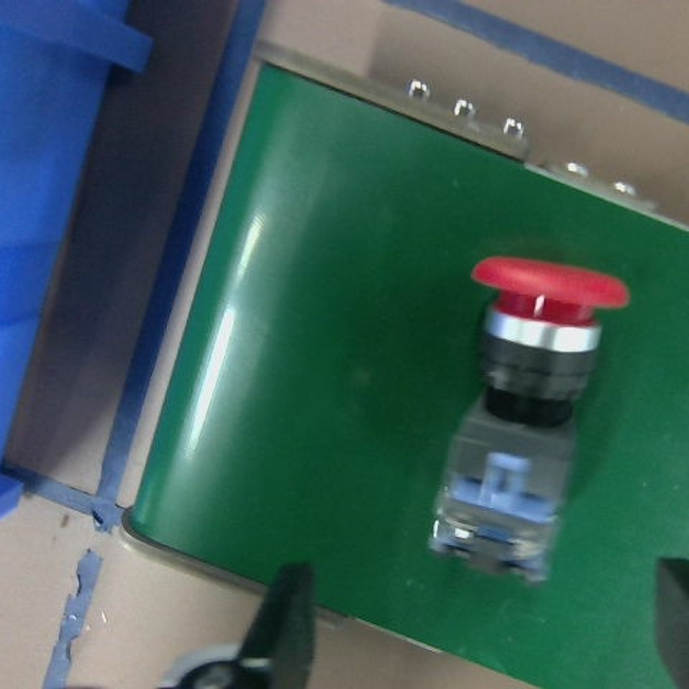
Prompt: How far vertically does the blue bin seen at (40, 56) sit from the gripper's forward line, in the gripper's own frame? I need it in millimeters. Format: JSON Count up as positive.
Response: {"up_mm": 141}

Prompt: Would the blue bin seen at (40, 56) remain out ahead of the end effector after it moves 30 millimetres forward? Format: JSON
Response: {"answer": true}

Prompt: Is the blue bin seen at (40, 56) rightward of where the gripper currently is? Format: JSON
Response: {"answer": false}

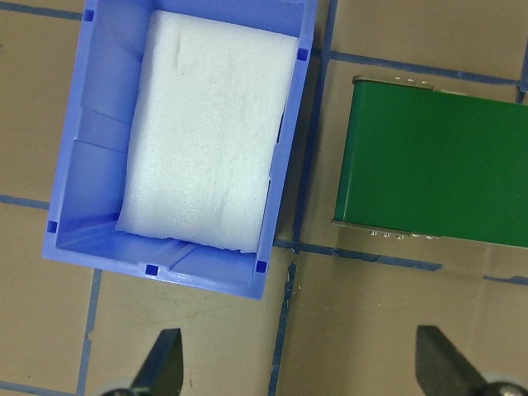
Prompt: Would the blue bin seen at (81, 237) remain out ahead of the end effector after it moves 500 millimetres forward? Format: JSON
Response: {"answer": false}

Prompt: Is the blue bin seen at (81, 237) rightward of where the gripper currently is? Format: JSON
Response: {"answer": false}

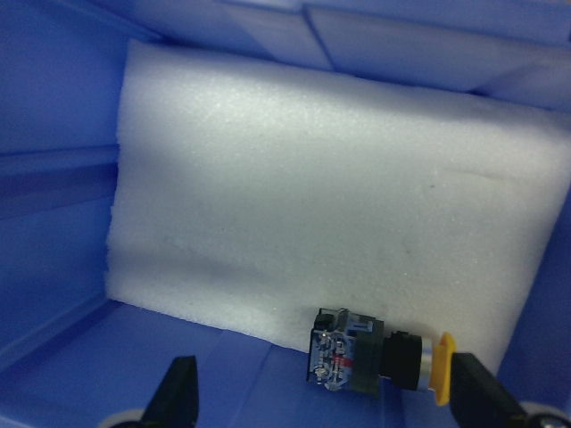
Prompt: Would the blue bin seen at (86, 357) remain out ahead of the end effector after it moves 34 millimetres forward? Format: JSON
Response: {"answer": true}

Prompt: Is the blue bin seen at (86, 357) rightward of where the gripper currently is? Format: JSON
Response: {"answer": false}

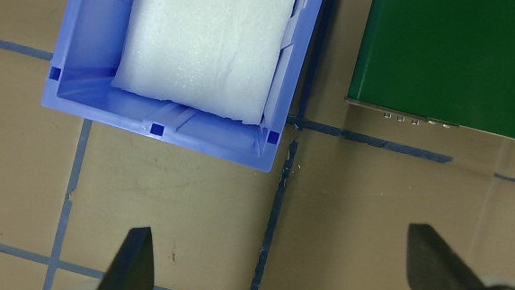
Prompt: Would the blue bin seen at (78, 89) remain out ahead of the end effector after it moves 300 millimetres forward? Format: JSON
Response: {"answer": false}

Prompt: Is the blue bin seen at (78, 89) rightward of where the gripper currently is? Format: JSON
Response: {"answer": false}

